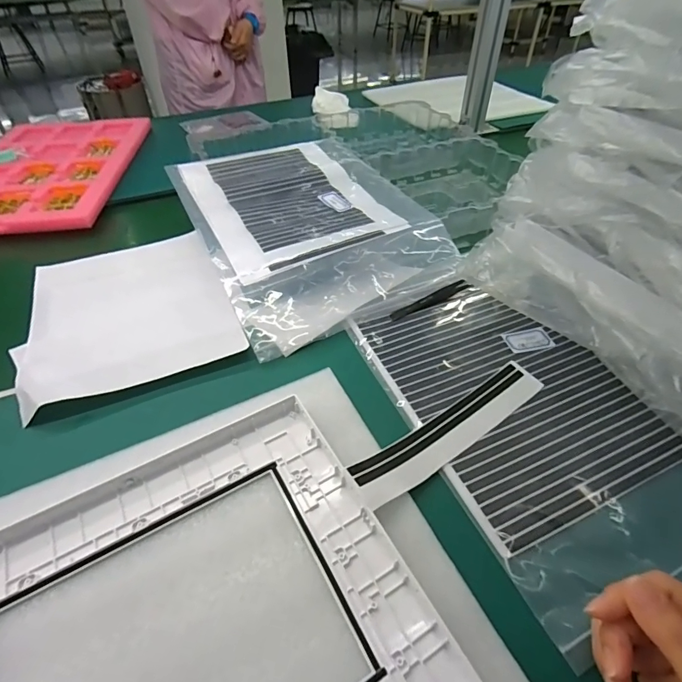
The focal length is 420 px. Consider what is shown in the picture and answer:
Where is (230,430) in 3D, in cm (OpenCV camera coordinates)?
(-9.5, 7.7, 35.9)

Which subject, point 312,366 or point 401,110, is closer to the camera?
point 312,366

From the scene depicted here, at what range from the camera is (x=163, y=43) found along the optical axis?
1.411m

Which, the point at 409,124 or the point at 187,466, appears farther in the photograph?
the point at 409,124

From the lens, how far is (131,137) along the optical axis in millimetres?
878

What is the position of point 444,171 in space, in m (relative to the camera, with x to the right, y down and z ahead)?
(0.193, -0.316, 0.774)

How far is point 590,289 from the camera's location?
1.271 ft

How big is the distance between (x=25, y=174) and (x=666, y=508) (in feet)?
3.383

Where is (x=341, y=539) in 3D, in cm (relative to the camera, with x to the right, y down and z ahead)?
(0.0, 14.5, 30.4)

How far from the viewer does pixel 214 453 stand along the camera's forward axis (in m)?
0.354

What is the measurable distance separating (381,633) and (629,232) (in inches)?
13.76

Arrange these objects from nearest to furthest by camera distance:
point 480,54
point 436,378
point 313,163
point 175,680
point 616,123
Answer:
1. point 175,680
2. point 616,123
3. point 436,378
4. point 313,163
5. point 480,54

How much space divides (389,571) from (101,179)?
75.0cm

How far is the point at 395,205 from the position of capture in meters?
0.578

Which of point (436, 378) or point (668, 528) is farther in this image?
point (436, 378)

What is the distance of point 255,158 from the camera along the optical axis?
675 millimetres

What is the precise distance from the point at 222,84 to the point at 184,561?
1.663m

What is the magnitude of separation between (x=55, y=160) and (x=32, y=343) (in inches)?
20.46

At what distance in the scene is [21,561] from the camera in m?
0.296

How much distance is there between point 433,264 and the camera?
1.699ft

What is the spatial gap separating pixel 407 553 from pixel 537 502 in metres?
0.122

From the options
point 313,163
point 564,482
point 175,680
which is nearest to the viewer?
point 175,680

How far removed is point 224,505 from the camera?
32.7cm
